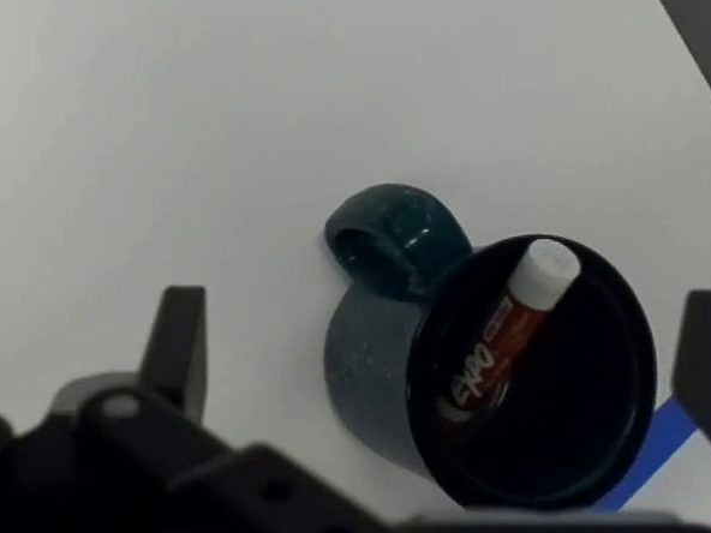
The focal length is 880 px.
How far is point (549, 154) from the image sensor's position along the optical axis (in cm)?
43.5

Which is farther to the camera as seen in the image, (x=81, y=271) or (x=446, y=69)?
(x=446, y=69)

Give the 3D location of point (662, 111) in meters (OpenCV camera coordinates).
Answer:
(0.155, -0.080, 0.462)

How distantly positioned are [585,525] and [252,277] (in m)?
0.283

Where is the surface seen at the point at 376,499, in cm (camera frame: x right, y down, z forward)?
(0.8, 10.2, 39.4)

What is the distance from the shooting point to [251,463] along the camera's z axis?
96 mm

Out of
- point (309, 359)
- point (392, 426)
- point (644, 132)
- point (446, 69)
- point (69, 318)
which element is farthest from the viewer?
point (644, 132)

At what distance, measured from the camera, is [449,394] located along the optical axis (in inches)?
13.96

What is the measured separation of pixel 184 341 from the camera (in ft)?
0.437

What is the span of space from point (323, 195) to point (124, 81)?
99 millimetres

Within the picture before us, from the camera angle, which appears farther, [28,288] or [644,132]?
[644,132]

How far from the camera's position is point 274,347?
1.239 feet

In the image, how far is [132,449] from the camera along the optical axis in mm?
105

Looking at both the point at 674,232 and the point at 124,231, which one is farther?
the point at 674,232

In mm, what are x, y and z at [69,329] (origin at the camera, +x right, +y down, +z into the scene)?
(-114, 25, 343)

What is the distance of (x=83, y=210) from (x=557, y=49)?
242 millimetres

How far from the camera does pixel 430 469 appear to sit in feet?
0.989

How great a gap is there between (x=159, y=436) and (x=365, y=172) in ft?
0.972

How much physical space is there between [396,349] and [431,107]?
0.141 m

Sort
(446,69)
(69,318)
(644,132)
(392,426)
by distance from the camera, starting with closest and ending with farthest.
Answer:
(392,426) < (69,318) < (446,69) < (644,132)

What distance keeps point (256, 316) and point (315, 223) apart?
0.159 feet

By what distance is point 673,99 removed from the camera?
1.525ft

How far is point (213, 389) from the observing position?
0.366 metres
